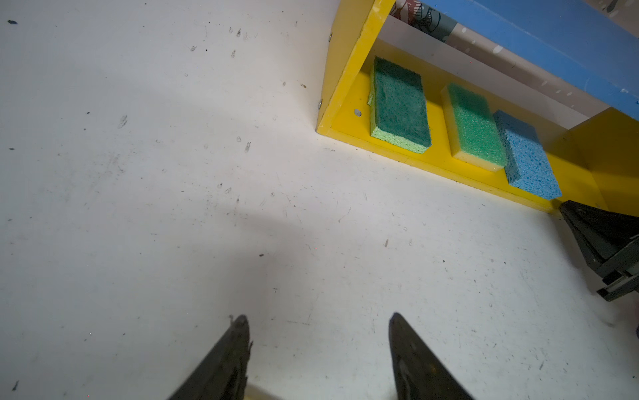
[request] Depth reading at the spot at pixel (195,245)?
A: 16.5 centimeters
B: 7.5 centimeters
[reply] A
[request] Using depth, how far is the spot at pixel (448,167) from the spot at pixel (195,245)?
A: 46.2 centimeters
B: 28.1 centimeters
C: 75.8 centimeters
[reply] B
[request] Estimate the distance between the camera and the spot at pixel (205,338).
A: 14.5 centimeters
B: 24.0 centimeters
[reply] A
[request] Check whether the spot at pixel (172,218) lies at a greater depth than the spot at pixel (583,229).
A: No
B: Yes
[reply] A
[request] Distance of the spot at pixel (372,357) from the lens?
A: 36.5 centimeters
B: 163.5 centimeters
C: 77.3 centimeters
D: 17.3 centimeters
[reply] D
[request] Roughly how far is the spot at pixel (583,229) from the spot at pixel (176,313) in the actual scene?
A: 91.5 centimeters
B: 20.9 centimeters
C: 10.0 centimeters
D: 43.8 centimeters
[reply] D
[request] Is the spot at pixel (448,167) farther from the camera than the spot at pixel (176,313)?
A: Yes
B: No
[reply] A
